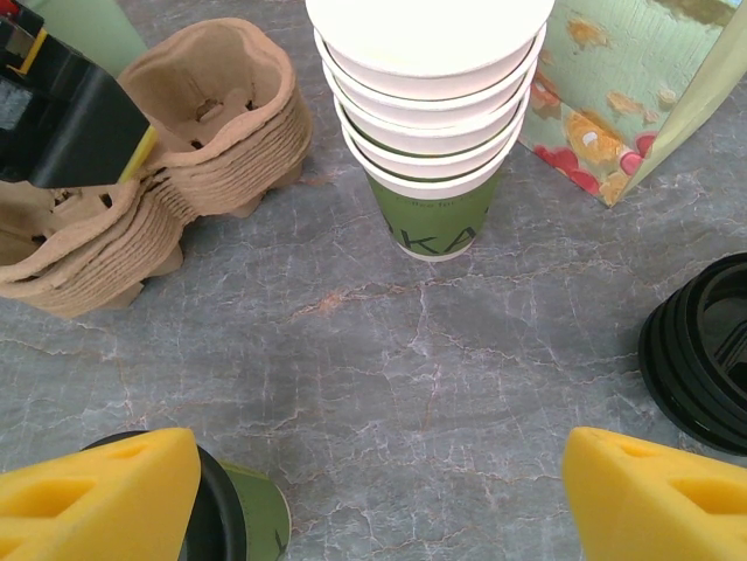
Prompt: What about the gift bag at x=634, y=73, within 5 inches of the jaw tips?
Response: nope

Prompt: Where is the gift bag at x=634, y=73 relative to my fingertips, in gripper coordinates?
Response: right 5.0 inches; up 2.6 inches; forward 7.0 inches

